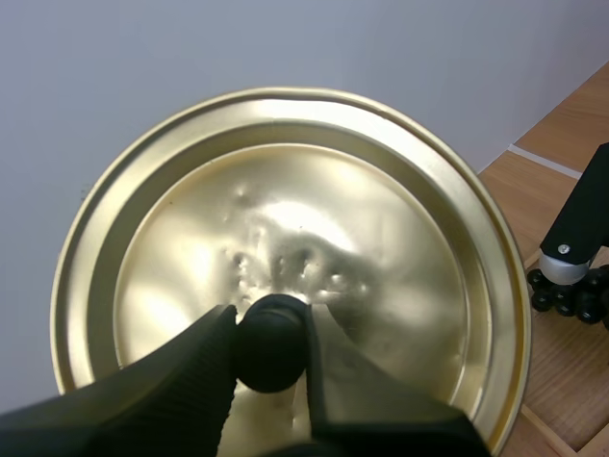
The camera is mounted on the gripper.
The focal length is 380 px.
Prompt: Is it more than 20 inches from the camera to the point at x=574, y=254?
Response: nope

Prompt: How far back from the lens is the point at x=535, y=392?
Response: Close to 14.7 inches.

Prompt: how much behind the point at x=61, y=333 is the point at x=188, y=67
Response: Looks like 5.4 inches.

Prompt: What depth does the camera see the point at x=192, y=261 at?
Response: Depth: 5.9 inches.

